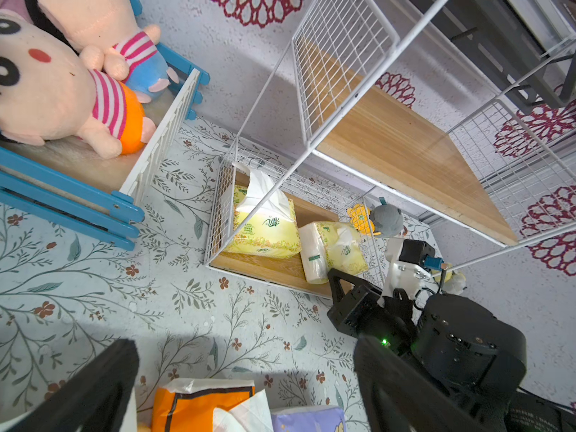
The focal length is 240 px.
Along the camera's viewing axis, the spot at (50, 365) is 20.1 centimetres out.
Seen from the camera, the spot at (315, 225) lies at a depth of 43.9 centimetres.
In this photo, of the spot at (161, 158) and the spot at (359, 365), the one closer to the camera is the spot at (359, 365).
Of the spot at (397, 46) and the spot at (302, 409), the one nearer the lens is the spot at (397, 46).
